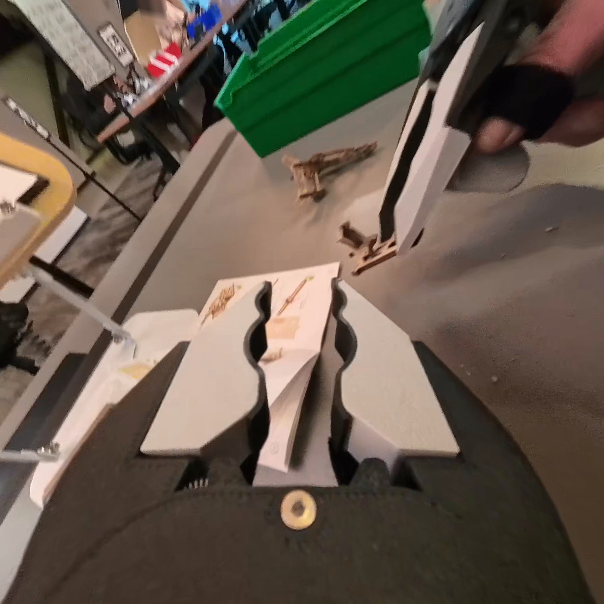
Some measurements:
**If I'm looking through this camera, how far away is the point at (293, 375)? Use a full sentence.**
The scene depth at the point at (293, 375) is 18.8 centimetres.

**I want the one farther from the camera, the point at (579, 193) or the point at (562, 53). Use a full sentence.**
When the point at (579, 193) and the point at (562, 53) are compared by camera distance, the farther is the point at (579, 193).

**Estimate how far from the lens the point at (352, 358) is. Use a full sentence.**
The depth of the point at (352, 358) is 8.7 centimetres.

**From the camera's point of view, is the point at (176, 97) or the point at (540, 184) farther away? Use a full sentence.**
As for the point at (540, 184) and the point at (176, 97), the farther away is the point at (176, 97).

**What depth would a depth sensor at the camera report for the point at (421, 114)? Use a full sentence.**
The depth of the point at (421, 114) is 18.2 centimetres.

